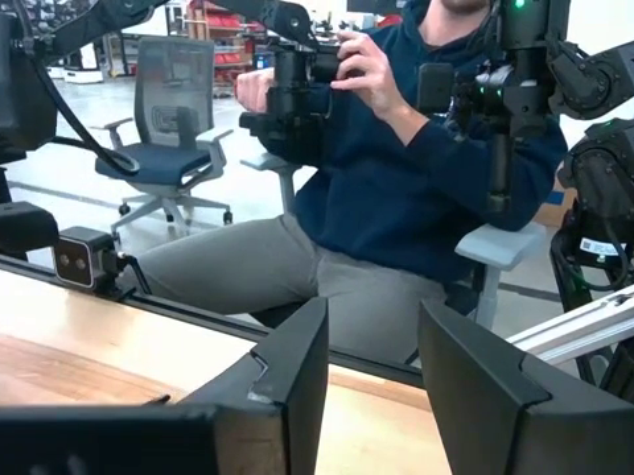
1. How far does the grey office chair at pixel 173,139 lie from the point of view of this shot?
I'd estimate 218.2 cm.
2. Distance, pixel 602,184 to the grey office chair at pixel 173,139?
210.1 cm or so.
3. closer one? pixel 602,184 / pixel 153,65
Pixel 602,184.
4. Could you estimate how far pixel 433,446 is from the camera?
Roughly 29.1 cm.
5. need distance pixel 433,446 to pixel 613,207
Close to 27.3 cm.
